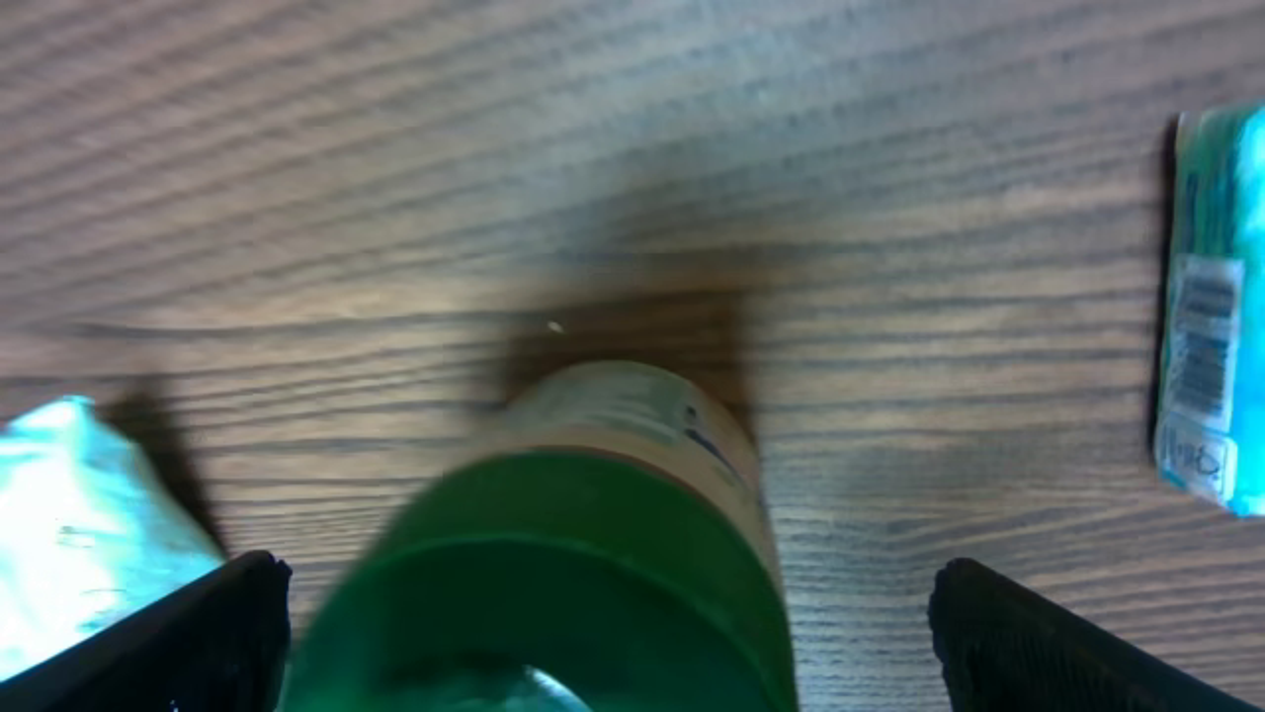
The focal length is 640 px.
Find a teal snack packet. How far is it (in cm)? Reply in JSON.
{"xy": [1210, 424], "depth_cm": 12.0}
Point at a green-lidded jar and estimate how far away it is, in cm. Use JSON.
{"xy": [564, 586], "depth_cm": 6.7}
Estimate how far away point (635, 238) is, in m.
0.14
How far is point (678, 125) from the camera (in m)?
0.14
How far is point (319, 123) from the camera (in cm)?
14.7
